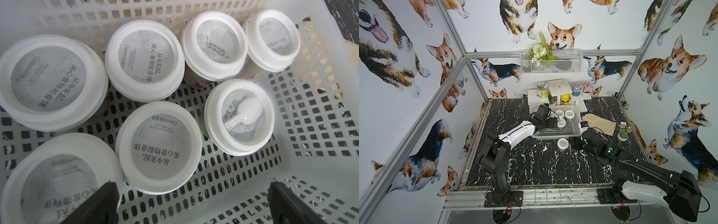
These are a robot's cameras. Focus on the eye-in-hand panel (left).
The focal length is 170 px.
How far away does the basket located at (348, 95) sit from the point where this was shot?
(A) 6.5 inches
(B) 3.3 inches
A

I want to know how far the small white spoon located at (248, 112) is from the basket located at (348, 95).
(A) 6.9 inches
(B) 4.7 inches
B

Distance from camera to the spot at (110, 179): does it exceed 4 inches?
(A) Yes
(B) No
A

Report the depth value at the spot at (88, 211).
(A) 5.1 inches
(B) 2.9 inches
B

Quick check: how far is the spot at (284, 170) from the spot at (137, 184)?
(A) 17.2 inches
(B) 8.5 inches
B

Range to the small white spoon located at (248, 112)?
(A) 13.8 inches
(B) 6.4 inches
B

